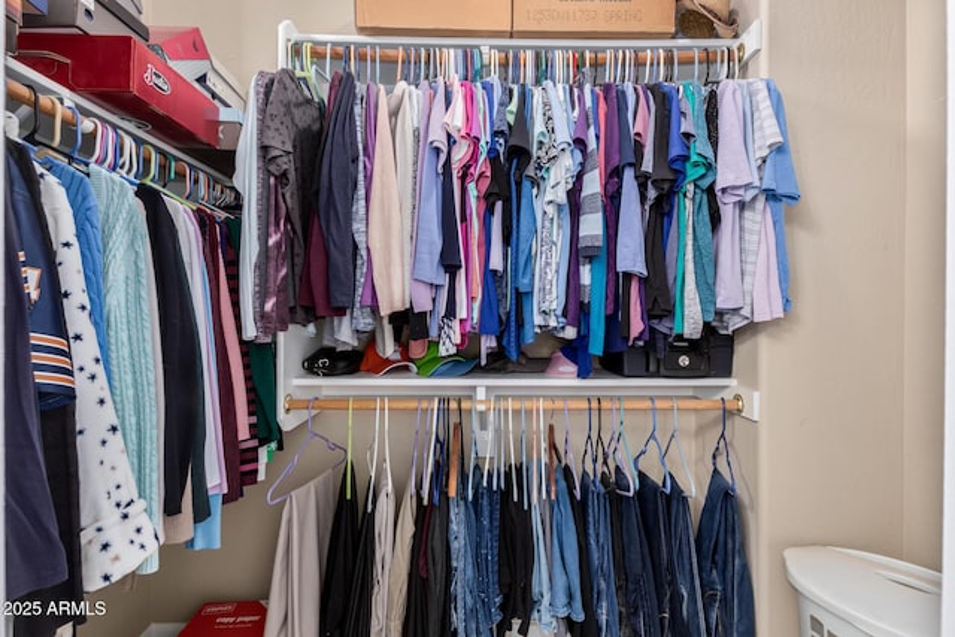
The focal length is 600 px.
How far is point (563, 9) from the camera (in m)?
1.724
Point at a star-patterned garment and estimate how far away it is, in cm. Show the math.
Position in the image: (97, 421)
Endpoints: (52, 176), (121, 576)
Apparent span = √((121 − 52)² + (576 − 176)²) = 406 px
Actual span ≈ 70.1 cm
Depth = focal length × actual span / apparent span = 600 × 70.1 / 406 = 103.6 cm
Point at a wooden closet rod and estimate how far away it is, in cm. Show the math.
Position in the image: (527, 403)
Endpoints: (285, 403), (742, 403)
Apparent span = 742 − 285 = 457 px
Actual span ≈ 129.1 cm
Depth = focal length × actual span / apparent span = 600 × 129.1 / 457 = 169.5 cm
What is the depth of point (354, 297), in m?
1.568
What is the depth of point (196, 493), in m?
1.254
